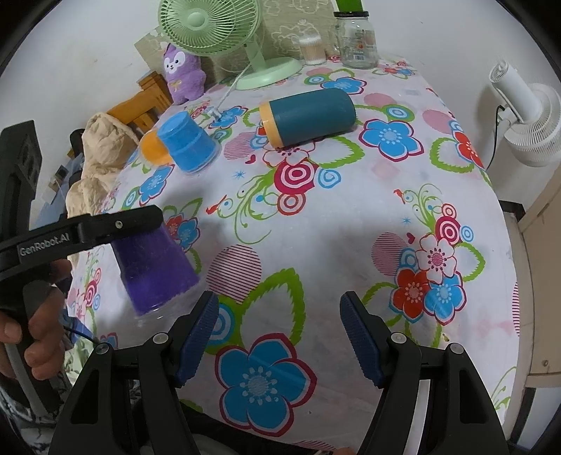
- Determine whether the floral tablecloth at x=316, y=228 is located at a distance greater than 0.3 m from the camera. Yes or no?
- No
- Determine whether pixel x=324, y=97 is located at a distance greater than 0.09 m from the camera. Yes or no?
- Yes
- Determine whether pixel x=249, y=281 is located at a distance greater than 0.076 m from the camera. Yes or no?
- Yes
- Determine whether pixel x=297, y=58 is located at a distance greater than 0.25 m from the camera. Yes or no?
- Yes
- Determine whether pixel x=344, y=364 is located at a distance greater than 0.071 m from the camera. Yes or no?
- Yes
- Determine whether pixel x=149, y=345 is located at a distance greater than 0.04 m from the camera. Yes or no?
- Yes
